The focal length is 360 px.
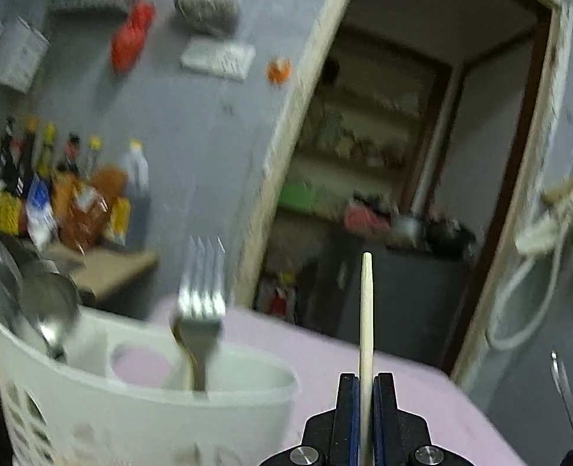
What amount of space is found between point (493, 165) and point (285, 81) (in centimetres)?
103.9

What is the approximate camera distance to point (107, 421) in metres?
0.134

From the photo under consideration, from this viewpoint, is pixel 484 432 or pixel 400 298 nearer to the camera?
pixel 484 432

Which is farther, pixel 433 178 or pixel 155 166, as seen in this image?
pixel 433 178

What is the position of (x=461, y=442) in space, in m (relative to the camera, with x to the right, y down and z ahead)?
(0.191, 0.234, 0.318)

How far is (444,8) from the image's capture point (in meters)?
1.518

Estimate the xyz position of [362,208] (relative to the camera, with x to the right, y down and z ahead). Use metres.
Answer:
(0.430, -0.146, 2.027)

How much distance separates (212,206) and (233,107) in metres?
0.248

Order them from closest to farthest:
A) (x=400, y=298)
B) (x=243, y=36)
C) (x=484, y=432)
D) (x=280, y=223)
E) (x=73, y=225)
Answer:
(x=484, y=432) → (x=73, y=225) → (x=243, y=36) → (x=400, y=298) → (x=280, y=223)

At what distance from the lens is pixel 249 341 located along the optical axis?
0.478 meters

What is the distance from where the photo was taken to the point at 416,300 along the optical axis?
4.267 ft

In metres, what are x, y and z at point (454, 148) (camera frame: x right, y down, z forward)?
(0.907, -0.503, 1.818)

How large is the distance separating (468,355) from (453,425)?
716 millimetres

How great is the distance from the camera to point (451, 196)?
171.1cm

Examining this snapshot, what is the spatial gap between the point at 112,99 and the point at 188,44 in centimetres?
23.2

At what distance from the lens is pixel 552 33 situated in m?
0.863

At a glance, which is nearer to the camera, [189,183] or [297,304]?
[189,183]

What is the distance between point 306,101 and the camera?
89.3cm

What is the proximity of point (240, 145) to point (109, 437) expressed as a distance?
78.4 cm

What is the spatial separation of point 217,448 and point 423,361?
1396mm

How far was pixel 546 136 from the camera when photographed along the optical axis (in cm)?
87.0

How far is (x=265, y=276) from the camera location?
6.893 ft

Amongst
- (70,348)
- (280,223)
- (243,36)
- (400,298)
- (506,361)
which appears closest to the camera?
(70,348)
